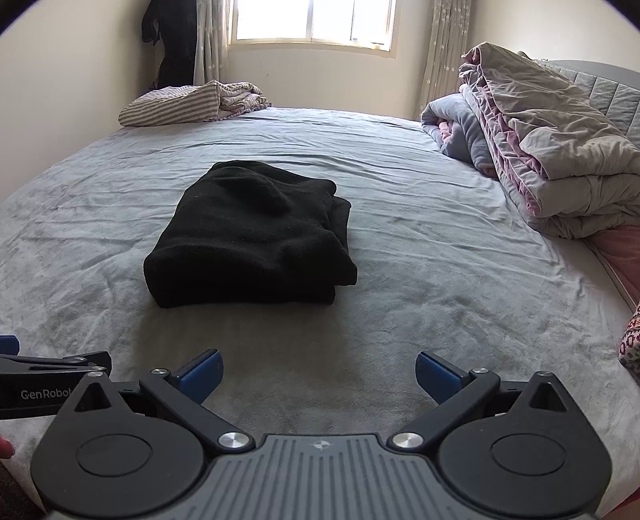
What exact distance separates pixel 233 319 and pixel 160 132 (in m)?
1.024

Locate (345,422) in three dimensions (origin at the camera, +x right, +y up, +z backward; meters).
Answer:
(0.017, -0.106, -0.207)

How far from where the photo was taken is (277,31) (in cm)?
182.7

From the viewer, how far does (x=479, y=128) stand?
788 millimetres

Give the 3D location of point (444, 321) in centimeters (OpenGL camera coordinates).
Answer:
(12.8, -4.2, -29.4)

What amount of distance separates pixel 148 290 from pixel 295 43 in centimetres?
249.4

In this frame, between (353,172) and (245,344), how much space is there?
1.632ft

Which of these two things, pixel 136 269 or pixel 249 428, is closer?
pixel 249 428

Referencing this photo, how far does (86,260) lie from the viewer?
0.325 meters

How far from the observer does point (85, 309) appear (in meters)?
0.261

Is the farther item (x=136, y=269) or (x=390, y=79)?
(x=390, y=79)

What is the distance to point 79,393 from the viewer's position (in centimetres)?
6.0

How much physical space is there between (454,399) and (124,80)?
2.600 m

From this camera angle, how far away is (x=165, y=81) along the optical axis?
1.683 meters

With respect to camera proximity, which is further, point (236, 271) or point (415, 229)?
point (415, 229)

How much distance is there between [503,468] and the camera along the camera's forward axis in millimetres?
42

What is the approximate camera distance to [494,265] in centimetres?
39.2
